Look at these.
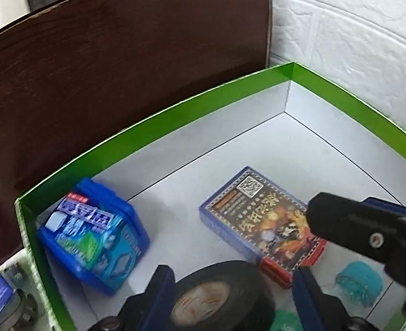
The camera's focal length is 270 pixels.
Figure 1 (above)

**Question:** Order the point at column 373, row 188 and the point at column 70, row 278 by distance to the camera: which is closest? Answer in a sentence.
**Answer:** When the point at column 373, row 188 and the point at column 70, row 278 are compared by distance to the camera, the closer is the point at column 70, row 278.

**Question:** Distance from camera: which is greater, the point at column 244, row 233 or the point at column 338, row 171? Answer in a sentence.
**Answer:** Comparing the point at column 338, row 171 and the point at column 244, row 233, the more distant object is the point at column 338, row 171.

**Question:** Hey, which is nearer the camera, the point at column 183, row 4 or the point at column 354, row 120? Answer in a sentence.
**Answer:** In this photo, of the point at column 183, row 4 and the point at column 354, row 120, the one closer to the camera is the point at column 183, row 4.

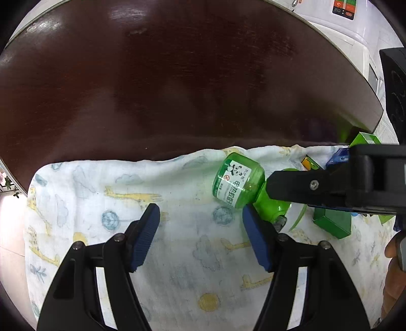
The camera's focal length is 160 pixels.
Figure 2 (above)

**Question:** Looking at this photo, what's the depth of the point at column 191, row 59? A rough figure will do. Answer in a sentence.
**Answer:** The depth of the point at column 191, row 59 is 8 cm.

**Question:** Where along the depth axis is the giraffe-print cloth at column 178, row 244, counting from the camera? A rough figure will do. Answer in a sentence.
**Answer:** From the viewpoint of this photo, the giraffe-print cloth at column 178, row 244 is 12 cm away.

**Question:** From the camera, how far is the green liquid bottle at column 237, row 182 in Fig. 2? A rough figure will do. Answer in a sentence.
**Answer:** The green liquid bottle at column 237, row 182 in Fig. 2 has a depth from the camera of 12 cm.

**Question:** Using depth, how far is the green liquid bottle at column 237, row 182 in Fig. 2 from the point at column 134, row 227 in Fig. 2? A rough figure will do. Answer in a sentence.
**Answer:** The vector from the green liquid bottle at column 237, row 182 in Fig. 2 to the point at column 134, row 227 in Fig. 2 has a length of 8 cm.

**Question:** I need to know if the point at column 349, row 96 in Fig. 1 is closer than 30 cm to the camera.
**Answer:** Yes.

